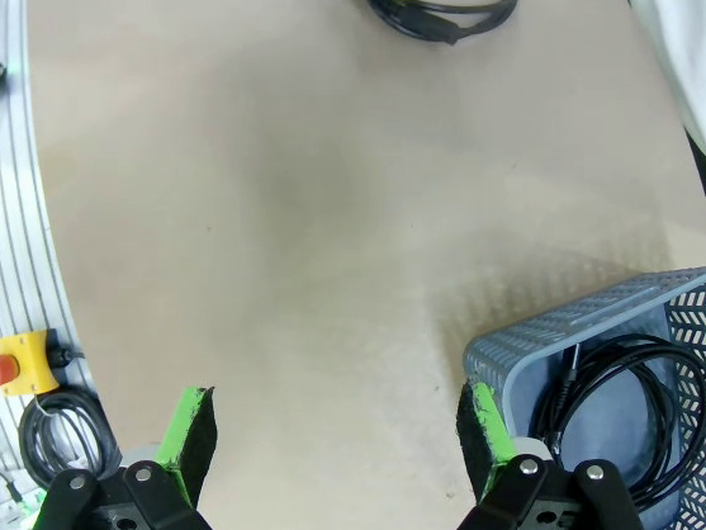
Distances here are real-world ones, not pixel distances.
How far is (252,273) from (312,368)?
8.7cm

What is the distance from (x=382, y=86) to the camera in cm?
35.2

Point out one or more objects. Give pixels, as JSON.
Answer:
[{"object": "coiled cable", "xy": [625, 405]}]

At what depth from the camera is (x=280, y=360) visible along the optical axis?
35.0cm

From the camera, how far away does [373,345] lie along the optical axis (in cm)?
35.1

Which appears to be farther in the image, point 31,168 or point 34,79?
point 31,168

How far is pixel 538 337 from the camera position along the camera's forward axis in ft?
0.870

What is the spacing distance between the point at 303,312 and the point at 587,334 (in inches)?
8.12

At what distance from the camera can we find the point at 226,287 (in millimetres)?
349

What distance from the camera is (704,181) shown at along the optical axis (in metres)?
0.365

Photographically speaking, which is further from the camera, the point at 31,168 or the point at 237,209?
the point at 31,168

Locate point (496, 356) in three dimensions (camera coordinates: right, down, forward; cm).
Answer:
(8.8, 5.6, 26.9)

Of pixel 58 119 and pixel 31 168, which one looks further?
pixel 31 168

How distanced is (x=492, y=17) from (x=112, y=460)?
2.019 feet

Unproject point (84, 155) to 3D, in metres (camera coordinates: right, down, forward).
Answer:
(-0.235, -0.097, 0.346)

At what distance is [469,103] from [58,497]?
369mm

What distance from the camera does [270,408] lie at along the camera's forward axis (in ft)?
1.147

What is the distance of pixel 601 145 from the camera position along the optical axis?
1.168 ft
